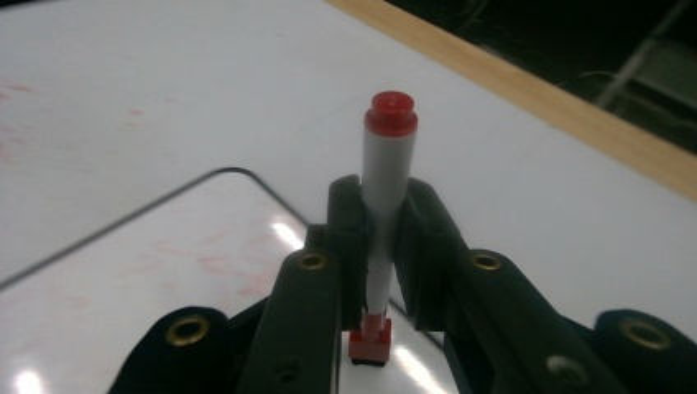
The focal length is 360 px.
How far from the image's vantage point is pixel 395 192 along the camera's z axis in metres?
0.09

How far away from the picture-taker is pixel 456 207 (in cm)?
21.5

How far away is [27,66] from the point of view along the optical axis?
257mm

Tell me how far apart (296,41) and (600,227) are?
275 millimetres

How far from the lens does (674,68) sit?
1148mm

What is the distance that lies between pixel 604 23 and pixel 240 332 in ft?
5.45

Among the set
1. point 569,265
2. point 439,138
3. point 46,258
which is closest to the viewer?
point 46,258

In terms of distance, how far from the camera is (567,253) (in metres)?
0.20

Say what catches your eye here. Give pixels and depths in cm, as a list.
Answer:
- marker [387, 173]: 8.3 cm

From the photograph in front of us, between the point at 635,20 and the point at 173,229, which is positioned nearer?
the point at 173,229

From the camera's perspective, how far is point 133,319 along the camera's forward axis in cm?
15.2

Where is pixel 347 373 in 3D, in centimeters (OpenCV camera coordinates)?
(0.0, 7.2, 14.4)

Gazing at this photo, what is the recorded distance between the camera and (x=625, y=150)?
0.30 m

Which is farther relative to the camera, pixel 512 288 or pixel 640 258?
pixel 640 258

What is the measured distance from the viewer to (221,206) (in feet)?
0.64

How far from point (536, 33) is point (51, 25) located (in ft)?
5.54

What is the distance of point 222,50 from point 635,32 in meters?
1.46

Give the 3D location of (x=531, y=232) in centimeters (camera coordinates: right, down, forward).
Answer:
(10.8, 2.1, 20.9)
